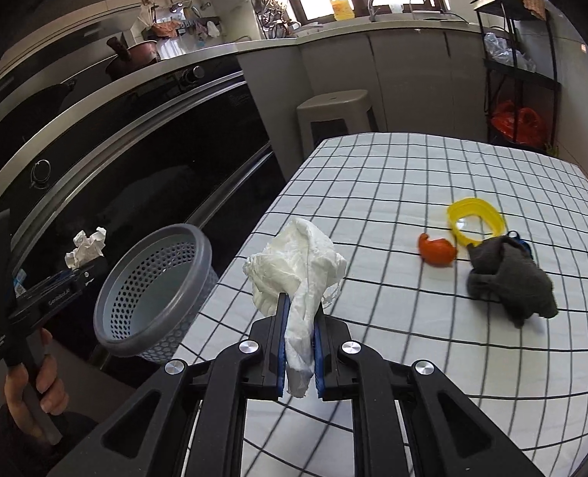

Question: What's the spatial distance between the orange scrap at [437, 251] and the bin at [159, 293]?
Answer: About 523 millimeters, straight-line.

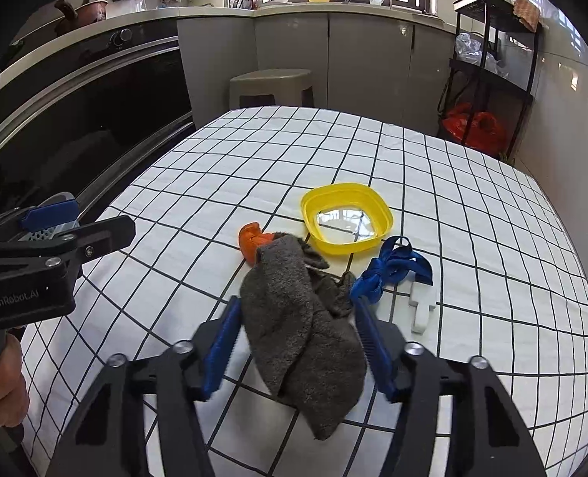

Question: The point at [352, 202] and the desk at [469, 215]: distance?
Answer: About 138 millimeters.

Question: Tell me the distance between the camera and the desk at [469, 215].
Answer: 207 millimeters or so.

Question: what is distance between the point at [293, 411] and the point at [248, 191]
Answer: That's roughly 203 millimeters.

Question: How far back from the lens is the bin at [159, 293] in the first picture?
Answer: The camera is 456 millimeters from the bin at [159, 293] in the first picture.

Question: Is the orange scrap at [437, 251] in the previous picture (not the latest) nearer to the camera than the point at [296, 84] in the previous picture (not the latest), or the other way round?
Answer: The orange scrap at [437, 251] in the previous picture (not the latest) is closer.

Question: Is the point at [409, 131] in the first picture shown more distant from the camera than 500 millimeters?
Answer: yes

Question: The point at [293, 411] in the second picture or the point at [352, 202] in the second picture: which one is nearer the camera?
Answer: The point at [293, 411] in the second picture is the nearer one.

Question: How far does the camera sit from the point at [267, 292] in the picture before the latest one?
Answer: The camera is 128 millimeters from the point at [267, 292] in the picture before the latest one.

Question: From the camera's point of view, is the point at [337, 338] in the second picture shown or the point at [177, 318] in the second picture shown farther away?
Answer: The farther one is the point at [177, 318] in the second picture shown.

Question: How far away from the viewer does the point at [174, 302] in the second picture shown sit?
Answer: Somewhere near 155 millimeters.

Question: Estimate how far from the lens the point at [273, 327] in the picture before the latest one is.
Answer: It's roughly 89 millimeters from the lens.

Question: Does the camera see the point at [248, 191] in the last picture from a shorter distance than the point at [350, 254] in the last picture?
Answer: no

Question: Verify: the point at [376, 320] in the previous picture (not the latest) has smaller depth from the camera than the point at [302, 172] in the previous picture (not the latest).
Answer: yes

